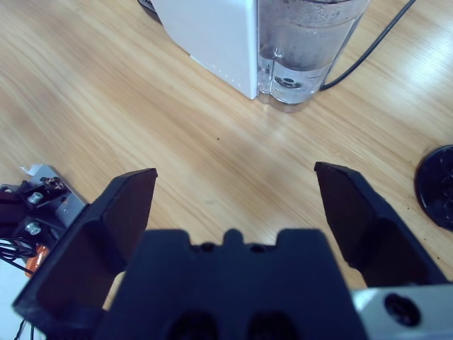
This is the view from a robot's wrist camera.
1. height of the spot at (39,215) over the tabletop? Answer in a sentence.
Relative to the tabletop, the height of the spot at (39,215) is 34 millimetres.
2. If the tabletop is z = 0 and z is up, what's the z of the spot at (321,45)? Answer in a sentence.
Relative to the tabletop, the height of the spot at (321,45) is 123 millimetres.
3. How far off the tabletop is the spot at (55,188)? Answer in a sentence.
Measured up from the tabletop, the spot at (55,188) is at 27 millimetres.
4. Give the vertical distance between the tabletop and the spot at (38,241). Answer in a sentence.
Measured up from the tabletop, the spot at (38,241) is at 26 millimetres.
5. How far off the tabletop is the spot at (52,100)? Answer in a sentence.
The spot at (52,100) is 0 millimetres above the tabletop.
